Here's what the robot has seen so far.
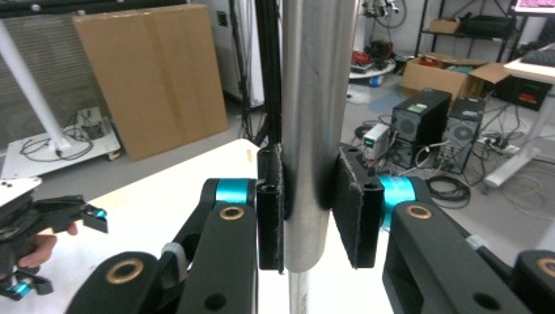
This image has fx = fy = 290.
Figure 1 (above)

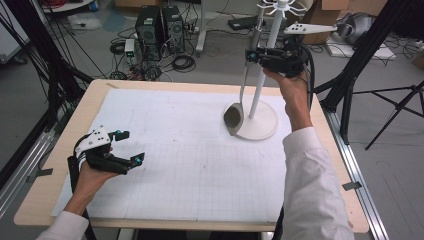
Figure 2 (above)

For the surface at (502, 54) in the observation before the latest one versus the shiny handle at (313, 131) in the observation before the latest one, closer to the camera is the shiny handle at (313, 131) in the observation before the latest one.
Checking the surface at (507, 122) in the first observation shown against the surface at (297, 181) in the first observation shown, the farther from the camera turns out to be the surface at (507, 122) in the first observation shown.
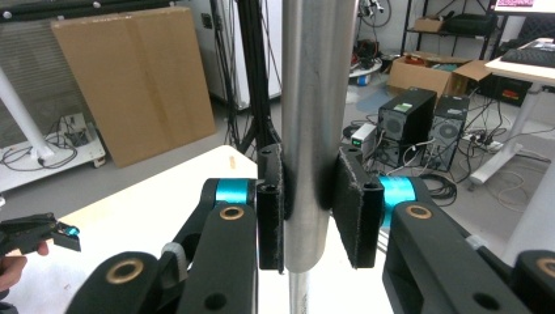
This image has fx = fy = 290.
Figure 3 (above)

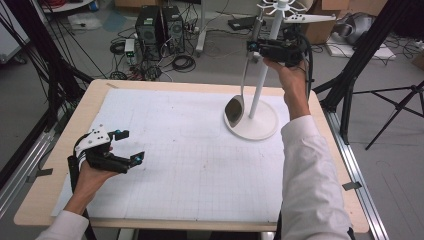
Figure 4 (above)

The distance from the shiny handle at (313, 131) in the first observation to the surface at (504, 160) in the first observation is 2.1 m.
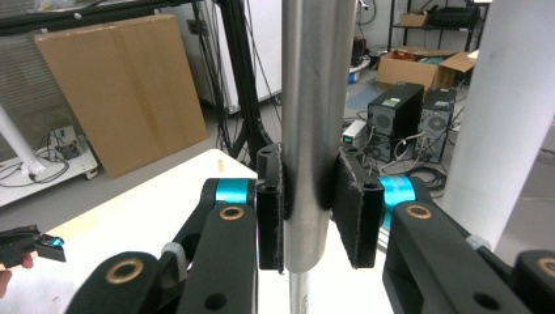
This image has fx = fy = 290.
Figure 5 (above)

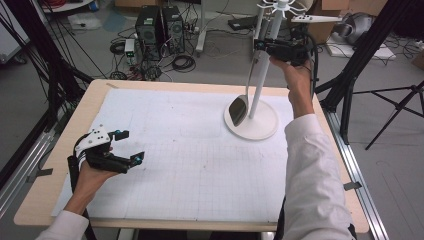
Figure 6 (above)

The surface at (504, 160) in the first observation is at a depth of 1.7 m.
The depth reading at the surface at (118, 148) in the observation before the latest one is 1.8 m.
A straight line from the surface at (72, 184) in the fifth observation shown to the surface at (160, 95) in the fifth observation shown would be 0.8 m long.
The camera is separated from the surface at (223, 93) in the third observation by 2.4 m.
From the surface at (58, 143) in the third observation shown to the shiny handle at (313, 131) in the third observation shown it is 2.5 m.
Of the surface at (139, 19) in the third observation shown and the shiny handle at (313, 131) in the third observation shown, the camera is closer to the shiny handle at (313, 131) in the third observation shown.
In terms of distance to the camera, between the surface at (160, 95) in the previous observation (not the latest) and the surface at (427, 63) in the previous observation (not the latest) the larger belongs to the surface at (427, 63) in the previous observation (not the latest).
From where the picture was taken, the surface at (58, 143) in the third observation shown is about 2.0 m away.
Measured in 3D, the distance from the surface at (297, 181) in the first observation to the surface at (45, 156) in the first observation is 2.4 m.
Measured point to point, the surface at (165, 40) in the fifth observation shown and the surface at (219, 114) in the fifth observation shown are 0.7 m apart.
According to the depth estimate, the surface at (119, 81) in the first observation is 1.7 m from the camera.
